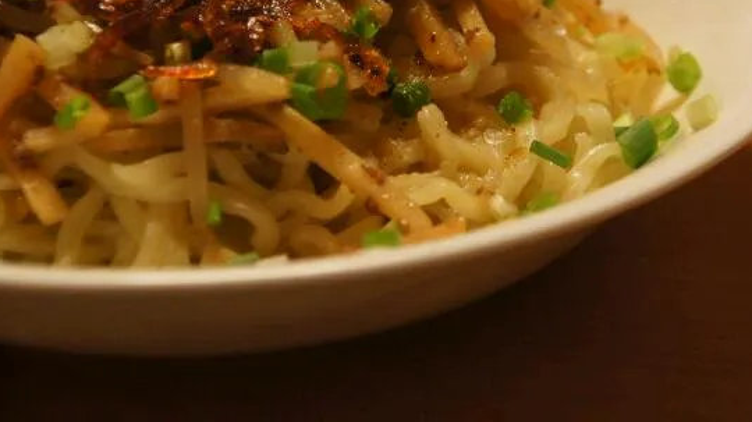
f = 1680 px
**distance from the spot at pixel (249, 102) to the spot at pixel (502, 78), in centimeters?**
about 6.7 centimeters

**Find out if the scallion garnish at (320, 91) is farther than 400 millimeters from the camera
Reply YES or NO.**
NO

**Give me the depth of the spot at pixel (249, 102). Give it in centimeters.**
about 32.8 centimeters

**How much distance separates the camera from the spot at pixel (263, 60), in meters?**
about 0.330 meters

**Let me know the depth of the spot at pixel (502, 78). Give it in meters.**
about 0.372 meters

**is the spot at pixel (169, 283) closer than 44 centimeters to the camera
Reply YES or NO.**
YES

